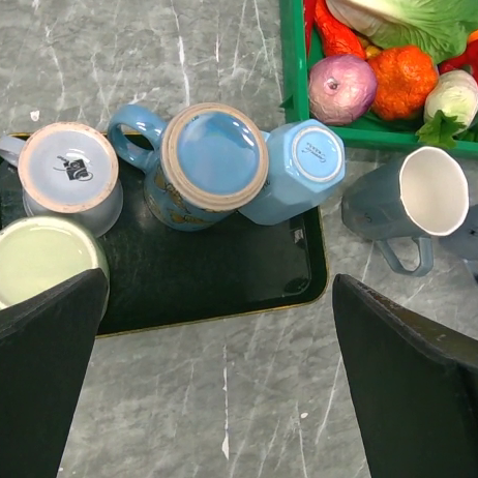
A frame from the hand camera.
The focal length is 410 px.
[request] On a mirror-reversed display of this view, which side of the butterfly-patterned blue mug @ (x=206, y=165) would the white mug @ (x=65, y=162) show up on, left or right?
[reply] right
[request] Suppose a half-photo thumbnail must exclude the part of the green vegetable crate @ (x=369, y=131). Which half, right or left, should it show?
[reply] left
